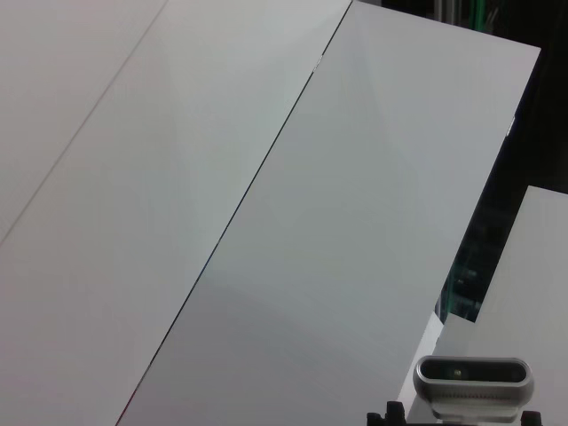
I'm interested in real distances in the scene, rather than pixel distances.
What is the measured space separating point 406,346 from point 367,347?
0.059 meters

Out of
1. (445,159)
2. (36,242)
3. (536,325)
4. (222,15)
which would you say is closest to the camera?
(36,242)

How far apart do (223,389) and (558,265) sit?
959 mm

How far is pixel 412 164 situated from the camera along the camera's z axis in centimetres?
96.2

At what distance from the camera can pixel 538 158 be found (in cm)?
394.0

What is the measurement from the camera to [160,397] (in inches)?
32.77

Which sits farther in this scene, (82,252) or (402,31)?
(402,31)

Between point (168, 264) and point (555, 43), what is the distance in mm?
3002

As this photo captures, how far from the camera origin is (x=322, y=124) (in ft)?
3.325

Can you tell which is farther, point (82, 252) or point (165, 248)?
point (165, 248)

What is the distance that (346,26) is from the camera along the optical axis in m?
1.130

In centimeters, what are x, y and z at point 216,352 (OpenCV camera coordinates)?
(-9.6, 21.5, 84.9)

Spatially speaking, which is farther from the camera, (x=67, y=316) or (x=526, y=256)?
(x=526, y=256)

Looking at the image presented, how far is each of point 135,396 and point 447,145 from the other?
67.4 cm

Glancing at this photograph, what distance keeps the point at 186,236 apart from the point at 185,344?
0.172m

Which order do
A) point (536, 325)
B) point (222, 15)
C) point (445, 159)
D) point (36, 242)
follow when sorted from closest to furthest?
point (36, 242)
point (222, 15)
point (445, 159)
point (536, 325)

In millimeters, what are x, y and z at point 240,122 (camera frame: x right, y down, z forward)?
(-62, -155, 895)

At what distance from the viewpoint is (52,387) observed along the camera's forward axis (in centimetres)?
70.0

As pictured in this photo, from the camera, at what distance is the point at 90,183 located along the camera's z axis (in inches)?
25.92

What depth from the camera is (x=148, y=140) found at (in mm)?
724

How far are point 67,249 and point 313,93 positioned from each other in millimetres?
580

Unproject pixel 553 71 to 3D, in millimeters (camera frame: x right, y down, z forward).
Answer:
(1638, -860, 3253)

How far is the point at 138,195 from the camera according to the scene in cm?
73.3
